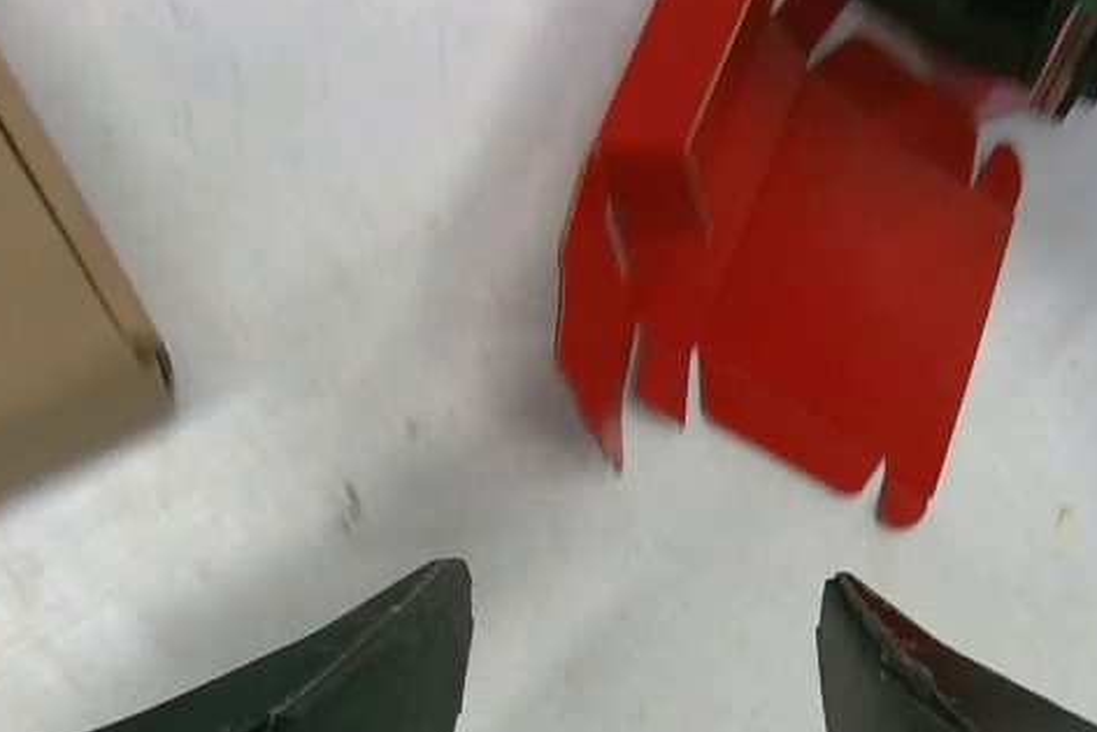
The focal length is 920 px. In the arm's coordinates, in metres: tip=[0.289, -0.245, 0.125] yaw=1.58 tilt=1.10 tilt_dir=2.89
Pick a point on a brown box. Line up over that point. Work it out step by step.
Brown box: pixel (49, 354)
Spot straight below the gripper: (472, 598)
Error right in the picture ≈ -0.092 m
Error up in the picture ≈ 0.040 m
Picture right, in the arm's axes = (cos(yaw), sin(yaw)) = (cos(1.58), sin(1.58)) = (-0.009, 1.000)
Picture up, in the arm's axes = (-sin(yaw), cos(yaw)) = (-1.000, -0.009)
Move = error right × picture right + error up × picture up = -0.092 × (-0.009, 1.000) + 0.040 × (-1.000, -0.009) = (-0.039, -0.092) m
New position = tip + move = (0.289, -0.245) + (-0.039, -0.092) = (0.250, -0.337) m
Distance to move = √((-0.039)² + (-0.092)²) = 0.100 m
Lined up before the move (within 0.02 m)? 0.100 ≥ 0.02, so no
